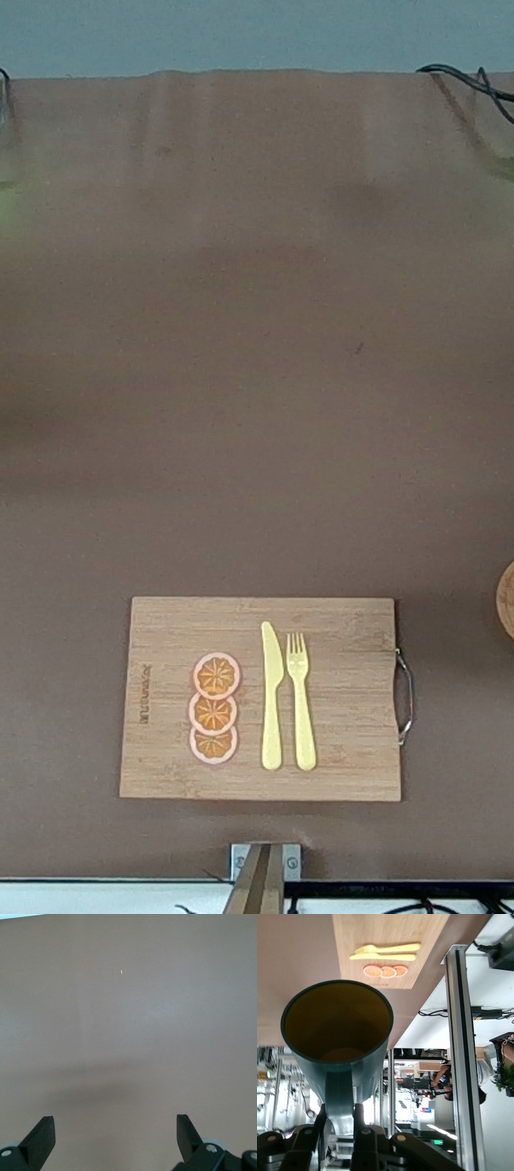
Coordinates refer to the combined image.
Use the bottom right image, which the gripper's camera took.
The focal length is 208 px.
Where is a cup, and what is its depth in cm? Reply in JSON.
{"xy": [337, 1037], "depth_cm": 20.7}
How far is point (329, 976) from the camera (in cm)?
68.1
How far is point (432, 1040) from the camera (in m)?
1.477
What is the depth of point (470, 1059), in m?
0.462
